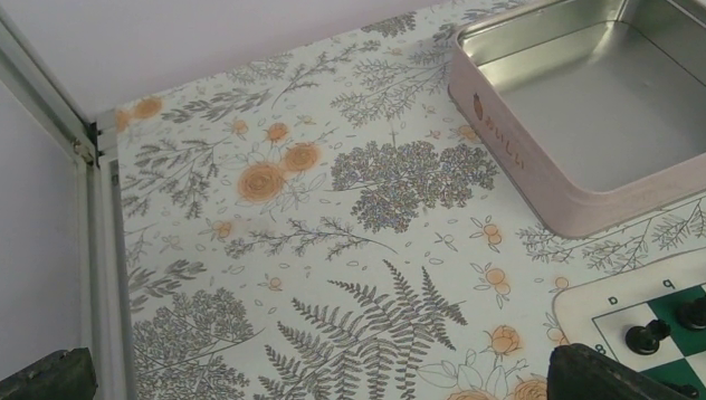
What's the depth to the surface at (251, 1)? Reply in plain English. The surface at (251, 1) sits about 18 inches away.
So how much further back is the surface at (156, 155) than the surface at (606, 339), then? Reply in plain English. The surface at (156, 155) sits 4 inches further back.
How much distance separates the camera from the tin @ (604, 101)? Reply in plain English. The depth is 17 inches.
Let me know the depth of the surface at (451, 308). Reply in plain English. About 13 inches from the camera.
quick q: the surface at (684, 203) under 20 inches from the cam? Yep.
